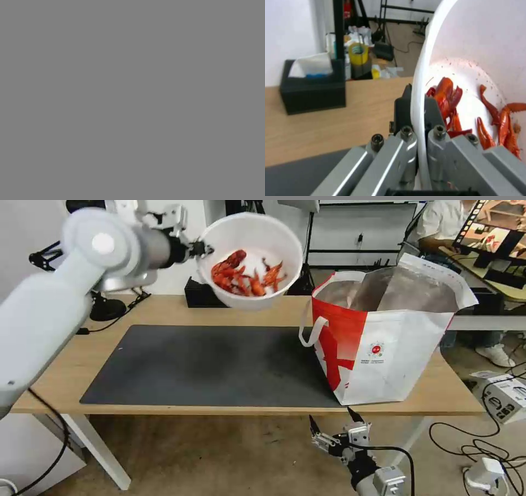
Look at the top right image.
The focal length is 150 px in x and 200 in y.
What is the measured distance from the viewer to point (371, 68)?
1.005m

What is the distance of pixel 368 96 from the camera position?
0.660 m

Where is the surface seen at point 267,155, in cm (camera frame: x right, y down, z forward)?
(-38.7, 13.0, 44.8)

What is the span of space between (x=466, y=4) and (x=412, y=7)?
3.043 meters

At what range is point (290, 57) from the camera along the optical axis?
537mm

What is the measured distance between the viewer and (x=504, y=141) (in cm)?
20.0

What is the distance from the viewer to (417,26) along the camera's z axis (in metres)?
3.010

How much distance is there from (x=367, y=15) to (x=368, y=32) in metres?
0.939

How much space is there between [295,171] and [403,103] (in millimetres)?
461

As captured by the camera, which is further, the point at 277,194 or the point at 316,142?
the point at 316,142

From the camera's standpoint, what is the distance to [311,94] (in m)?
0.501

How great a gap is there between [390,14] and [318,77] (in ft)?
8.438

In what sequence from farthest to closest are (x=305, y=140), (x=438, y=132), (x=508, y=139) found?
(x=305, y=140), (x=508, y=139), (x=438, y=132)

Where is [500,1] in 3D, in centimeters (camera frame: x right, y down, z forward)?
(12.8, -8.8, 17.0)

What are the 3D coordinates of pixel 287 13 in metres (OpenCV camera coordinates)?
(-0.341, -0.201, 0.466)

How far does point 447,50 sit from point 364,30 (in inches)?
73.88

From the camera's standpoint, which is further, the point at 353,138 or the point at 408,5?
the point at 408,5

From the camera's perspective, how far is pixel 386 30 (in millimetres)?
2671

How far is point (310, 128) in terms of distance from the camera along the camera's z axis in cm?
52.2

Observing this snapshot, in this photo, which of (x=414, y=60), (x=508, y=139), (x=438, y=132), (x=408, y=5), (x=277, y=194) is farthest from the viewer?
(x=408, y=5)

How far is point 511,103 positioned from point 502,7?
110mm

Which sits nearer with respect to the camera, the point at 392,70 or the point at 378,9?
the point at 392,70

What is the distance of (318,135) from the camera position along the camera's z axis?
0.514 m
